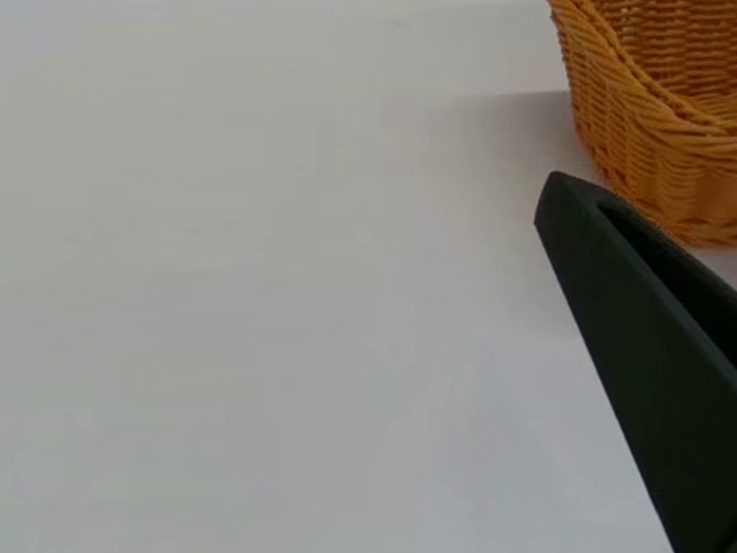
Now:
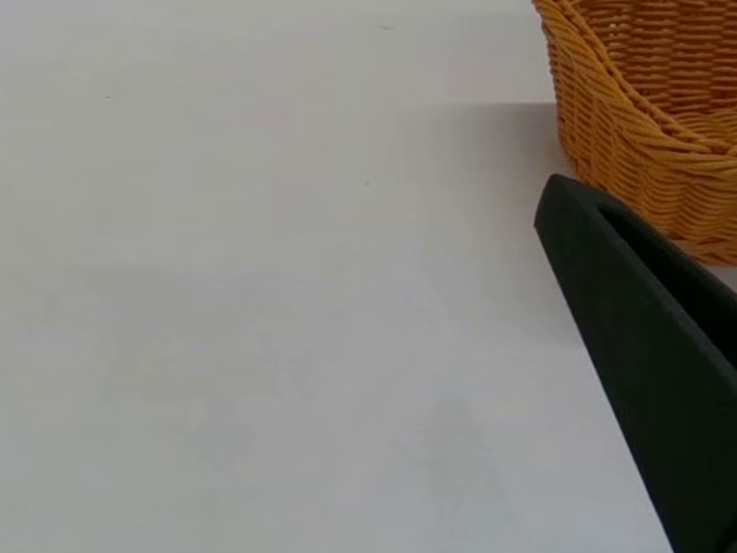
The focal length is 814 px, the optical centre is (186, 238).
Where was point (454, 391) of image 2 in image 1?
[476, 386]
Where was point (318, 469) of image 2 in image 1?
[342, 470]
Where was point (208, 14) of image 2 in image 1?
[216, 19]
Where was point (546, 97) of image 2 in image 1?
[560, 85]
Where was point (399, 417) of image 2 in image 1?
[421, 415]
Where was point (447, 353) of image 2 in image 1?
[467, 349]
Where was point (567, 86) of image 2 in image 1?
[580, 73]
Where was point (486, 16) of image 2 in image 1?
[496, 7]
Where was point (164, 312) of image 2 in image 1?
[182, 319]
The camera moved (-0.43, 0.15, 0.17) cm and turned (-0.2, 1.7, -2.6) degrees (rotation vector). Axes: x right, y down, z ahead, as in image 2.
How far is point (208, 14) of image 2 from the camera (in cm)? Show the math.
Same point in image 1: (216, 19)
Lens distortion: small
With the camera's turn undone = (216, 19) rotated by (0.2, -1.7, 2.6) degrees = (202, 17)
Shift in x = 202 - 208 = -6 px, too small to triangulate
Estimated depth ~ 61.0 cm
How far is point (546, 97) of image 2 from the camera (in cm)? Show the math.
Same point in image 1: (560, 85)
Lens distortion: small
With the camera's turn undone = (560, 85) rotated by (0.2, -1.7, 2.6) degrees = (538, 100)
Shift in x = 538 - 546 = -8 px, too small to triangulate
Estimated depth ~ 52.5 cm
